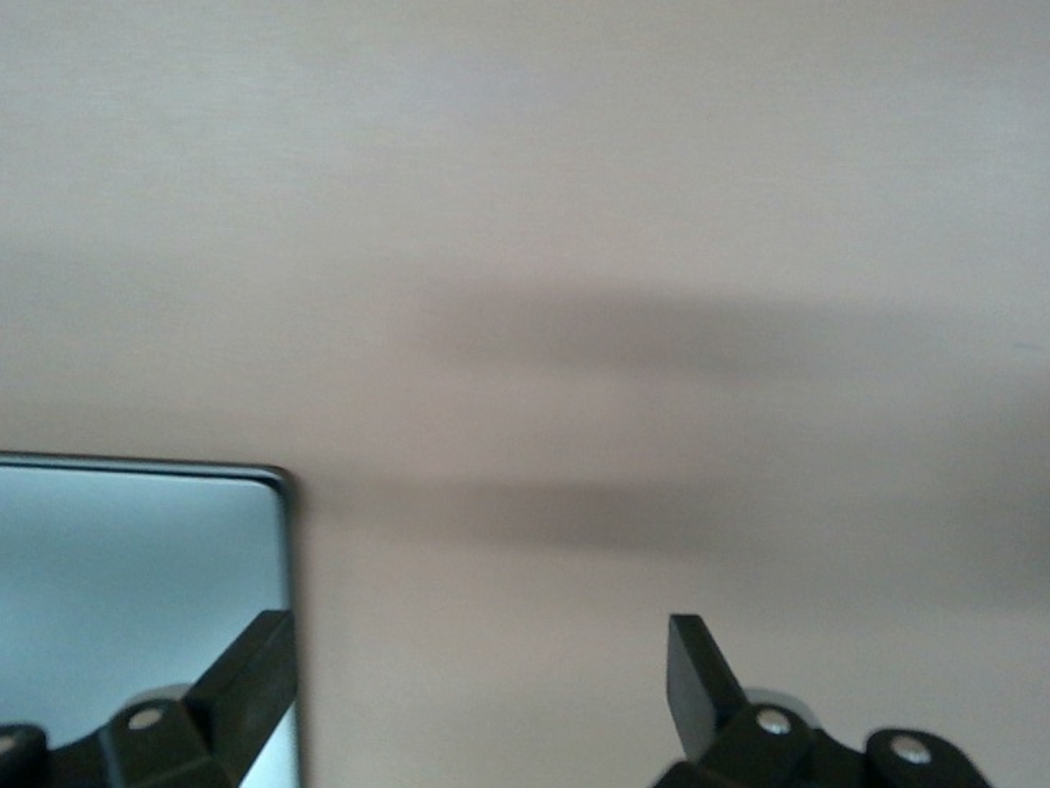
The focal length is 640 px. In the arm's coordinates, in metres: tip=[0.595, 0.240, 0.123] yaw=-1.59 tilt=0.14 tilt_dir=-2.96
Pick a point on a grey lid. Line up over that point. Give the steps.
Grey lid: at (140, 609)
Spot straight below the gripper: (493, 457)
Error right in the image ~ -0.166 m
Error up in the image ~ -0.068 m
Image right, in the arm's axes = (cos(yaw), sin(yaw)) = (cos(-1.59), sin(-1.59)) = (-0.019, -1.000)
Image up, in the arm's axes = (-sin(yaw), cos(yaw)) = (1.000, -0.019)
Move = error right * image right + error up * image up = -0.166 * (-0.019, -1.000) + (-0.068) * (1.000, -0.019) = (-0.065, 0.167) m
Target = tip + move = (0.595, 0.240) + (-0.065, 0.167) = (0.530, 0.407) m
Distance to move = sqrt((-0.065)**2 + 0.167**2) = 0.179 m
Lined up to begin with (within 0.02 m)? 0.179 >= 0.02, so no
